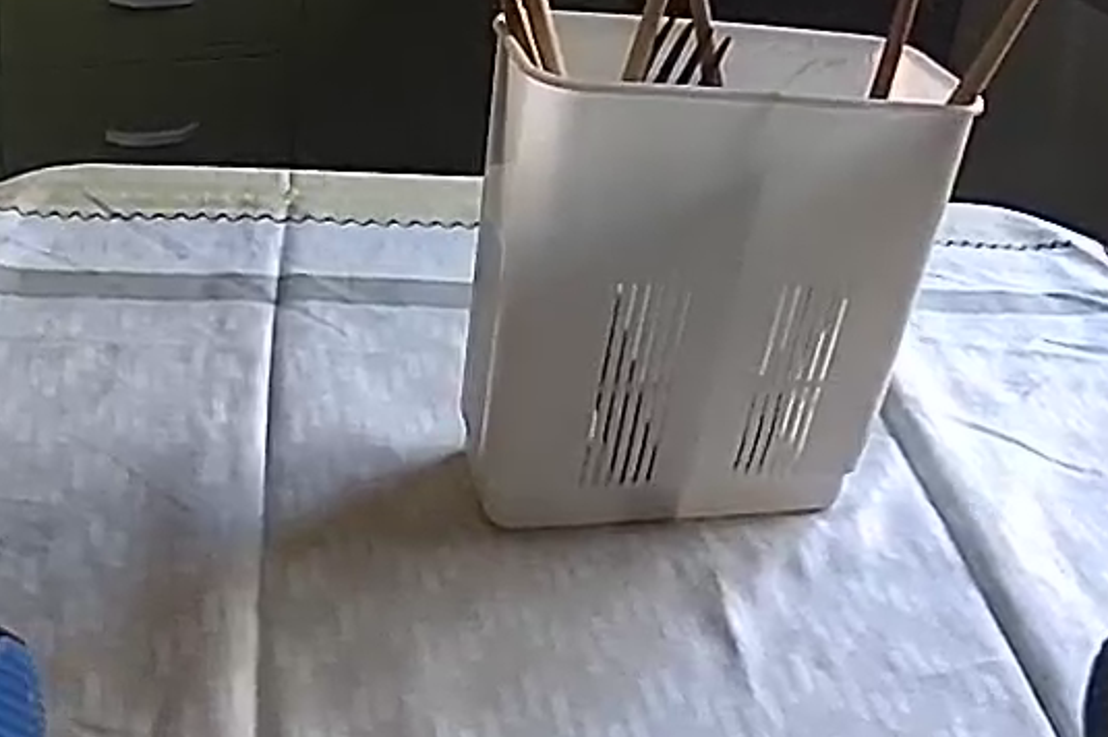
Is it false that the slim wooden chopstick seen at column 968, row 92 sits left of the photo's centre? -> yes
If the arm reached for the image centre instead of the slim wooden chopstick seen at column 968, row 92, which way would it need to shift to reach the slim wooden chopstick seen at column 968, row 92, right or left? -> right
